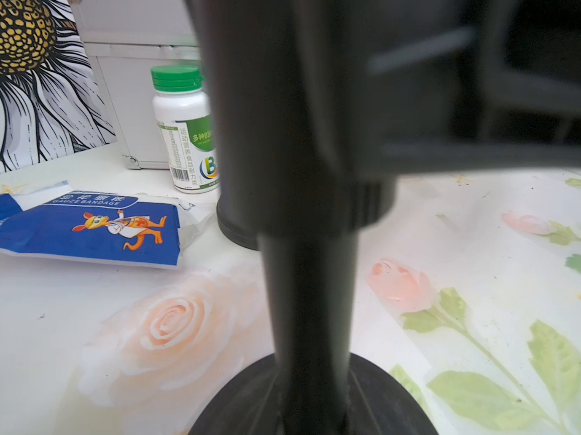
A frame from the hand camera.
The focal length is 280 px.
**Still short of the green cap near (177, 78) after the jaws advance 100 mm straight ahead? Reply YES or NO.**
YES

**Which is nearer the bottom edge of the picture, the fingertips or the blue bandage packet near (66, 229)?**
the fingertips

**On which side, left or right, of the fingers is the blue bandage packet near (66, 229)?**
left

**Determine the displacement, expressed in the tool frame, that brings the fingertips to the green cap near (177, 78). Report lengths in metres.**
0.123 m left; 0.085 m up; 0.217 m forward

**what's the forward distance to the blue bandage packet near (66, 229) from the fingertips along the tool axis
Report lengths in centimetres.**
11.0 cm

